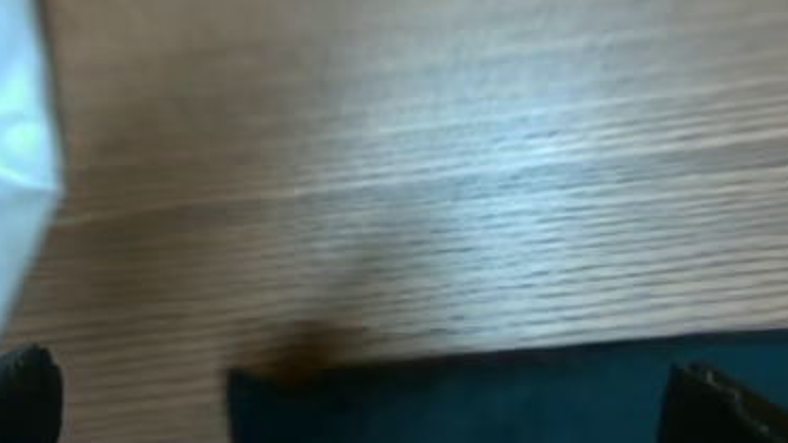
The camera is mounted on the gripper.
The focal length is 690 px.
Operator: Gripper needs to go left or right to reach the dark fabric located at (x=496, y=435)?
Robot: Right.
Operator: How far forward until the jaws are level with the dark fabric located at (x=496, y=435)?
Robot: Approx. 10.4 cm.
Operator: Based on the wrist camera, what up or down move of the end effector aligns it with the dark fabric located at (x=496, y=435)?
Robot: Down 13.0 cm.
